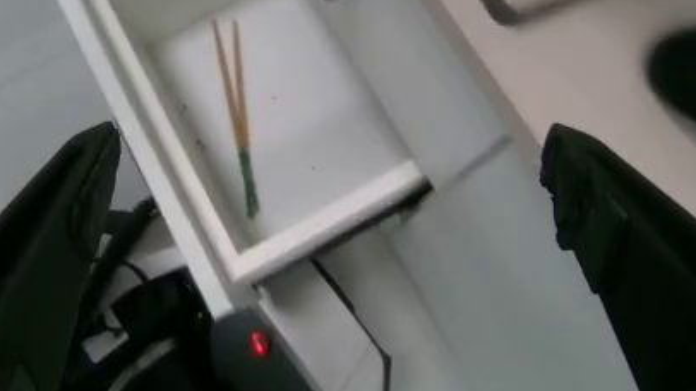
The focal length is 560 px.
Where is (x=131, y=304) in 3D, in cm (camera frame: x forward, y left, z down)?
(75.5, 30.0, 15.0)

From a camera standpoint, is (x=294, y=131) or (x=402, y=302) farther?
(x=402, y=302)

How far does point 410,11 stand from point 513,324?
0.981 ft

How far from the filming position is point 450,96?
298 mm

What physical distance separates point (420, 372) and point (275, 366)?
27.0 cm

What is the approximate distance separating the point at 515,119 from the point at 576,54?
29 millimetres

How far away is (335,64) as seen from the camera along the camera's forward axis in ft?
1.97

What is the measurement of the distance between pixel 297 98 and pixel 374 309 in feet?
1.42

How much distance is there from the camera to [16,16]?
3.279 feet

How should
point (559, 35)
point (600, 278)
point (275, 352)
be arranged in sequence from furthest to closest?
point (275, 352) > point (559, 35) > point (600, 278)

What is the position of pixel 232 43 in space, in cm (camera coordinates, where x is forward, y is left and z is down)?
(61.6, 13.3, -17.3)

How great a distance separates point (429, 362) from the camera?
0.90 m

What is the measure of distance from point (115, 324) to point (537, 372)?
1.799 ft

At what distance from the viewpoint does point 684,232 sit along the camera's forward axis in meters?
0.09

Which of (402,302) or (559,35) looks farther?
(402,302)

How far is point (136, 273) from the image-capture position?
0.74 meters

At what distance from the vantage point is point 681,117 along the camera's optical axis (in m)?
0.19

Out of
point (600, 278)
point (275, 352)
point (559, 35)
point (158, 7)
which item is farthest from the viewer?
point (275, 352)

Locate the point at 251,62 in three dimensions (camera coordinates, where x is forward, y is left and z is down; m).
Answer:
(0.611, 0.110, -0.149)

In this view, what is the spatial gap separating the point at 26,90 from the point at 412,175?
2.780 feet

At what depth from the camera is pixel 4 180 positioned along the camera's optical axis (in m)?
0.97

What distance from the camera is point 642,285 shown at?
0.09 m

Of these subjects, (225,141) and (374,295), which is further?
(374,295)
